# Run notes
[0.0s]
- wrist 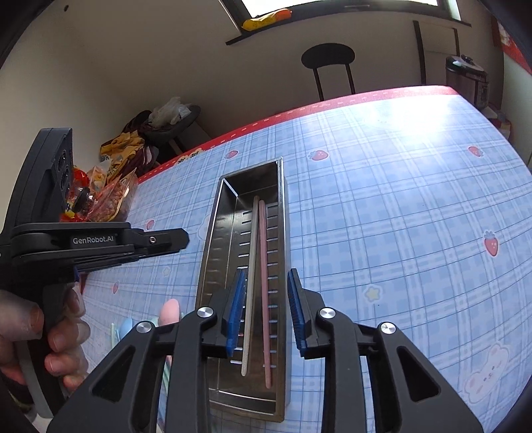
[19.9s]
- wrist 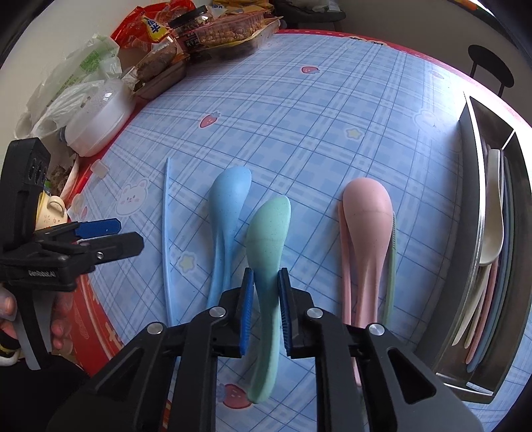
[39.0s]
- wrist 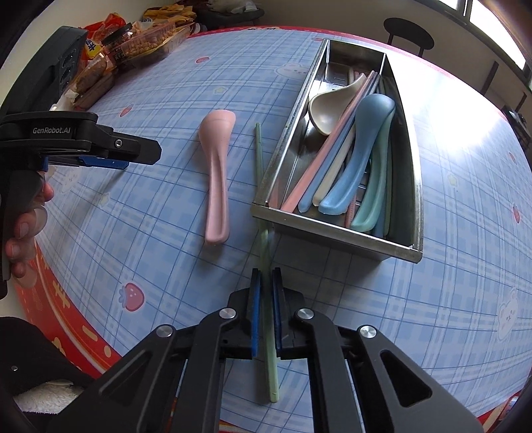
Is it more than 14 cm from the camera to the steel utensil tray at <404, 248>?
Nope
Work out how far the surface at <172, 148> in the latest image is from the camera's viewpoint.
I'd estimate 18.5 cm.
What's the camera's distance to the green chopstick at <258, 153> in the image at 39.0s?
It's roughly 16.8 cm from the lens.
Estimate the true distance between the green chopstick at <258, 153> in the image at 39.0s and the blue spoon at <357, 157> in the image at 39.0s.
~8.2 cm
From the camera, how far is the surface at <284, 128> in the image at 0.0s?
Roughly 36.8 cm from the viewpoint.
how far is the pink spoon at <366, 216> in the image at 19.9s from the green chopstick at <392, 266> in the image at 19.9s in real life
That's roughly 3.9 cm.
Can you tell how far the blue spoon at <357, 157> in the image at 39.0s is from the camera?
About 13.7 cm from the camera.
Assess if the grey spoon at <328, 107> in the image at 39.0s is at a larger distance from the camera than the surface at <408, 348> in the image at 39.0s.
Yep
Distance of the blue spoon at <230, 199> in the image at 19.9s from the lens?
Close to 15.3 cm.
